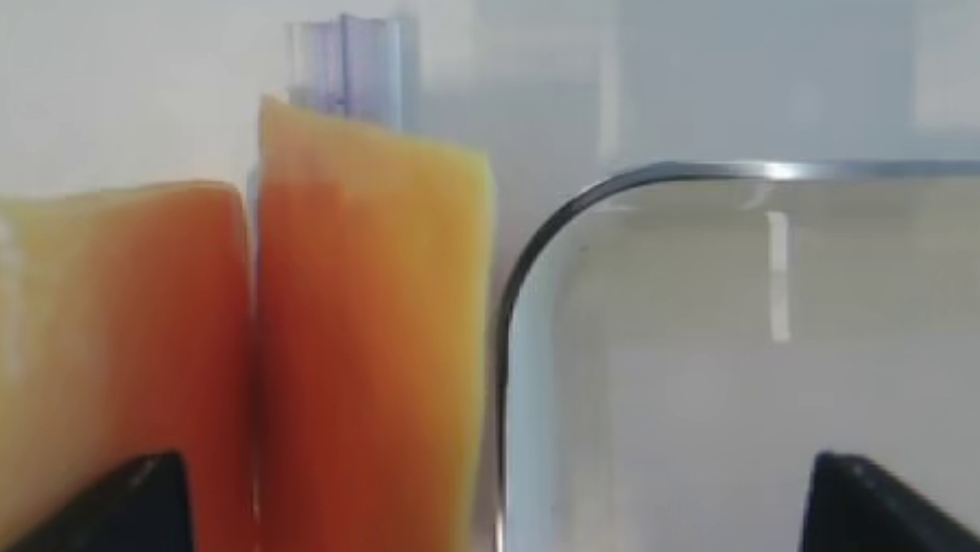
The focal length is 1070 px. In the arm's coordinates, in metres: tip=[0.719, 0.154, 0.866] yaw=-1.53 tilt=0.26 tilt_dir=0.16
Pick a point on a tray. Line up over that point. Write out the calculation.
Tray: pixel (540, 241)
Going straight down, the gripper lands at: (496, 496)
Gap right in the picture ≈ 0.007 m
Gap up in the picture ≈ 0.021 m
Picture right, in the arm's axes = (cos(yaw), sin(yaw)) = (cos(-1.53), sin(-1.53)) = (0.041, -0.999)
Picture up, in the arm's axes = (-sin(yaw), cos(yaw)) = (0.999, 0.041)
Move = gap right × picture right + gap up × picture up = 0.007 × (0.041, -0.999) + 0.021 × (0.999, 0.041) = (0.021, -0.006) m
Target = tip + move = (0.719, 0.154) + (0.021, -0.006) = (0.740, 0.148) m
Length of the move = √(0.021² + (-0.006)²) = 0.022 m
Lined up already (within 0.02 m)? 0.022 ≥ 0.02, so no
